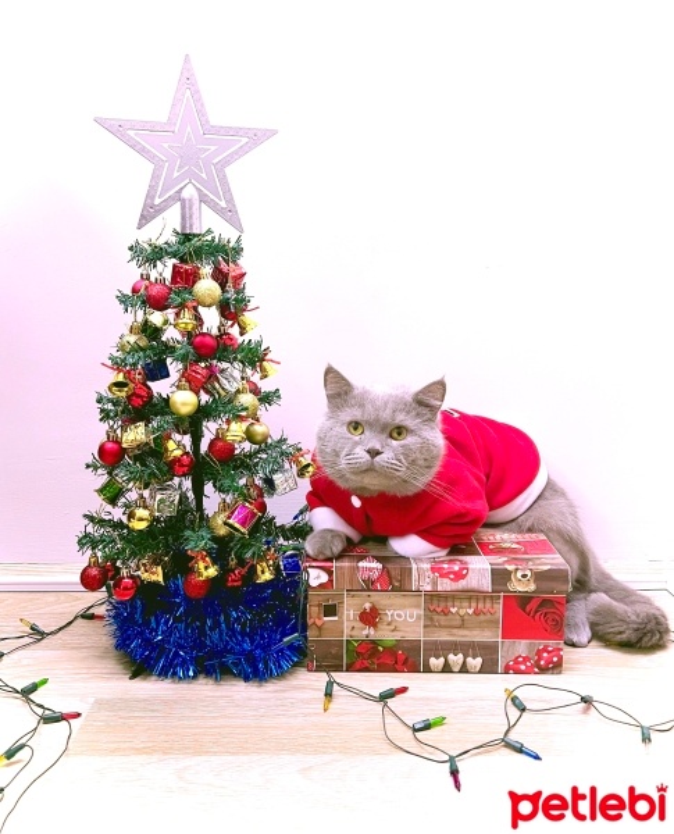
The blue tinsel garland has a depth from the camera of 1.23 m.
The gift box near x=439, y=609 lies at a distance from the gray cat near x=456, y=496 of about 0.11 m.
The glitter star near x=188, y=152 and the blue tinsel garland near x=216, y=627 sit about 0.47 m from each other.
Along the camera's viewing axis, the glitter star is 1.21 m out.
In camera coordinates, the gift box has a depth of 1.23 m.
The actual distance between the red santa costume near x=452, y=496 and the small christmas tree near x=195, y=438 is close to 0.27 m.
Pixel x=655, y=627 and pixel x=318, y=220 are 0.57 m apart.
